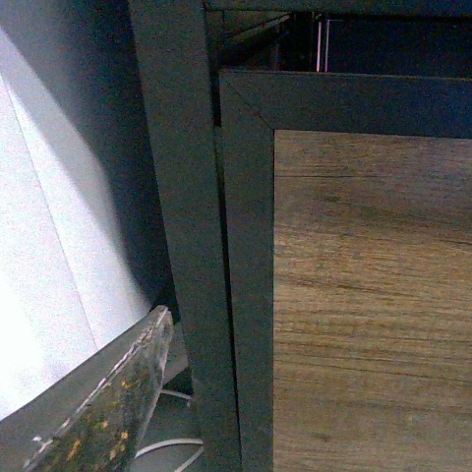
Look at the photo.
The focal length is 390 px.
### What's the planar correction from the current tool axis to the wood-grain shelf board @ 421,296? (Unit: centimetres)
It's 8 centimetres to the right and 10 centimetres down in the gripper's frame.

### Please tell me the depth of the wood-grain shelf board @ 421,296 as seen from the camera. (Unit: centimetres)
It's roughly 28 centimetres from the lens.

